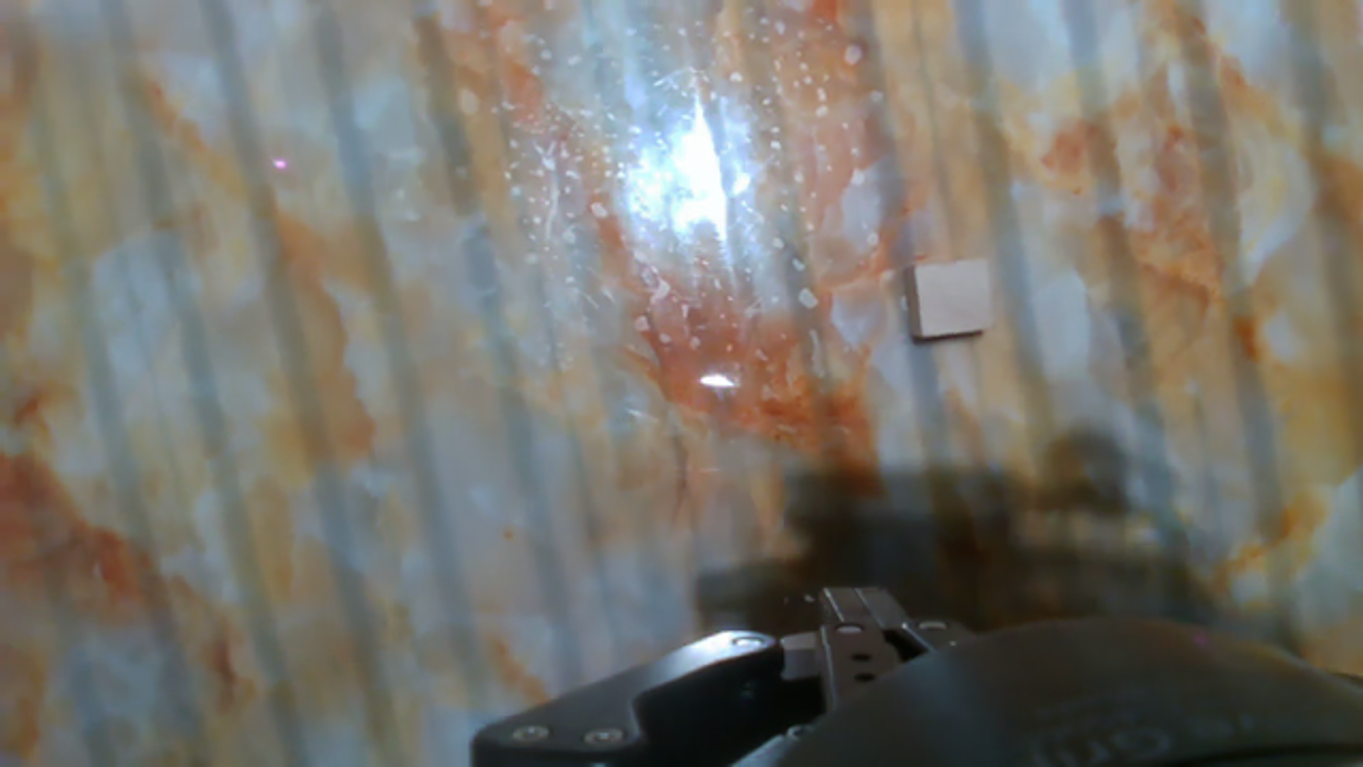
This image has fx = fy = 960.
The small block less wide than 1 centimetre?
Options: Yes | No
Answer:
No
